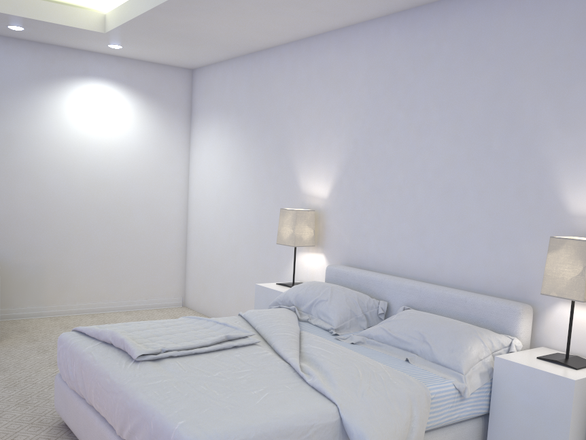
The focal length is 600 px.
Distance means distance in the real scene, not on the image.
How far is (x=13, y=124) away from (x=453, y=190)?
3952 millimetres

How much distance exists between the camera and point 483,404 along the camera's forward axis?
2.81 meters

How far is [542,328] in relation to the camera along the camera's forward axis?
306 cm

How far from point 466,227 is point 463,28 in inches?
45.2

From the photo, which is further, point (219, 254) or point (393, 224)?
point (219, 254)

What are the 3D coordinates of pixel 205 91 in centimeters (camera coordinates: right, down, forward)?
(-87, -128, 614)

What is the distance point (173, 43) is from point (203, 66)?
94cm

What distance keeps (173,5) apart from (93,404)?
2.69 metres

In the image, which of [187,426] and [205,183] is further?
[205,183]

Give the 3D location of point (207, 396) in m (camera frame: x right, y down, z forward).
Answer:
(-0.33, 0.69, 2.30)

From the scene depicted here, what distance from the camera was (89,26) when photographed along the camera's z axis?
4.93 m

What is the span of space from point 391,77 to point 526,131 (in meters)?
1.11

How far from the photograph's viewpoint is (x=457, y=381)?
8.91 ft

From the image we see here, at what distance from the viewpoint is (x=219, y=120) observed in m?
5.90

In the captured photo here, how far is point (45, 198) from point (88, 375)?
3.33m

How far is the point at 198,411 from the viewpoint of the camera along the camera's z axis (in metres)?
2.16

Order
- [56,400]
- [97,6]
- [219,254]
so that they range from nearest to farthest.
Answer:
[56,400] → [97,6] → [219,254]

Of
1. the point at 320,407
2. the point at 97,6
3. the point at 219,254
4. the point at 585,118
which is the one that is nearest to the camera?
the point at 320,407

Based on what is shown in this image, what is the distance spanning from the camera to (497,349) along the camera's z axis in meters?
2.93

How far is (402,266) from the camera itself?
12.7 feet

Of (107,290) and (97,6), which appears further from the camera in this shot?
(107,290)

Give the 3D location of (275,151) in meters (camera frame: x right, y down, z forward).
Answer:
(-0.14, -0.57, 5.10)

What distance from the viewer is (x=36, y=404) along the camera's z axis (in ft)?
11.4
